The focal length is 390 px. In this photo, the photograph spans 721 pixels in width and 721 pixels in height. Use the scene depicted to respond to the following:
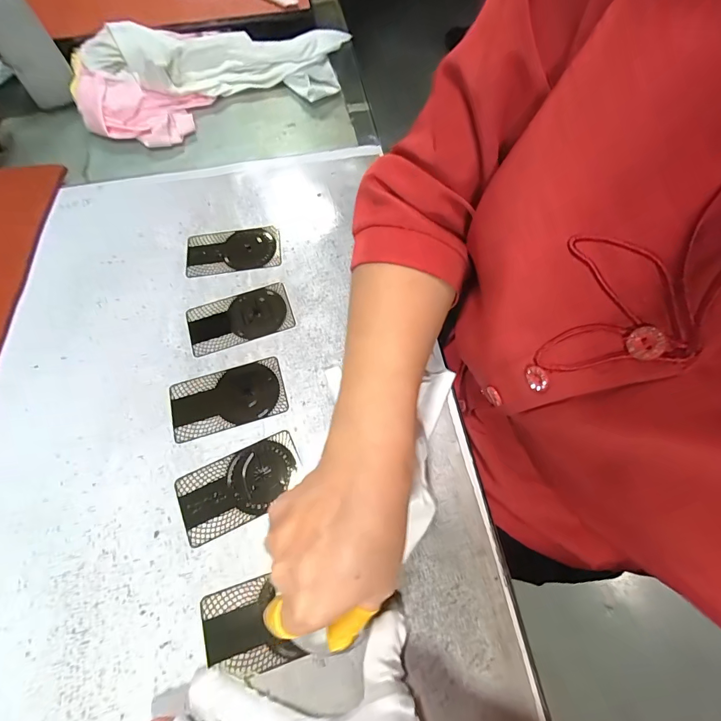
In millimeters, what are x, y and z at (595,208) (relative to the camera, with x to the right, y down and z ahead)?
(88, -57, 147)

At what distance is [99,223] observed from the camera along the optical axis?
39.4 cm

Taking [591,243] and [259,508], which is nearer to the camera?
[591,243]

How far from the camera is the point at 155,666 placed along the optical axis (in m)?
0.23

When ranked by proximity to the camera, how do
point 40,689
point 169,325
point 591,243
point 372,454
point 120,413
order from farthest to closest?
point 169,325 → point 120,413 → point 40,689 → point 372,454 → point 591,243

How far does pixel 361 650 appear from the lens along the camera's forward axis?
232 mm

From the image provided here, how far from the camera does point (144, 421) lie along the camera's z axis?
11.76 inches

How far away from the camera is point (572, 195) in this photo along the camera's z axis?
0.492 ft

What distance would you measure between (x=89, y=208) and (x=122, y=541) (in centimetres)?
33.4

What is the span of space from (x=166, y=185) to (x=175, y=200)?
30 millimetres

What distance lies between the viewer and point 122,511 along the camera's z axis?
0.27 meters

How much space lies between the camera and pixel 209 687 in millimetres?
219

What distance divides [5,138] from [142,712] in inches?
22.79

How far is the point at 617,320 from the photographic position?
0.15 m

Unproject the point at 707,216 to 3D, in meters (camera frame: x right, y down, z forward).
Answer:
(0.112, -0.047, 0.127)

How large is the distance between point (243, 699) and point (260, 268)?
0.998 feet

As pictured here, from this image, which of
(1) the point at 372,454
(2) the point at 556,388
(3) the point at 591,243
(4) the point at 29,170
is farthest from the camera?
(4) the point at 29,170

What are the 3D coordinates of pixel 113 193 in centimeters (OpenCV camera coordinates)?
(-25.6, -17.3, 40.7)

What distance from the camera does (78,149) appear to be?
17.59 inches

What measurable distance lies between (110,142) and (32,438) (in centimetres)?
34.5

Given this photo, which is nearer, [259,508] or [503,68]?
[503,68]

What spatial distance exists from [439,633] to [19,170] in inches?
22.80
